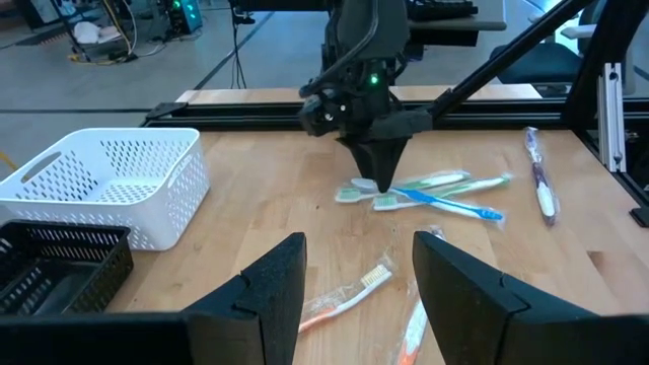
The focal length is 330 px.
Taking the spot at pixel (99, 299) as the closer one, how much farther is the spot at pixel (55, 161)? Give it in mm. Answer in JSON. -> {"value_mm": 103}
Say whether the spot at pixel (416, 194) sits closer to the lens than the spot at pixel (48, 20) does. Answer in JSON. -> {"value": true}
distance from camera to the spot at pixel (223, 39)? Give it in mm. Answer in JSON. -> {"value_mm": 4118}
